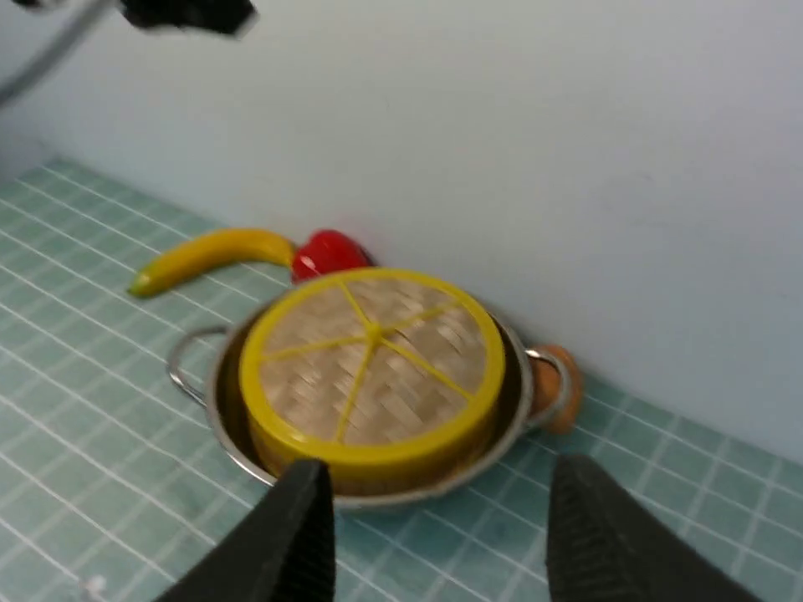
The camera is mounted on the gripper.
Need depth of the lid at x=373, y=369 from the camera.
0.588 m
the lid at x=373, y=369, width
0.209 m
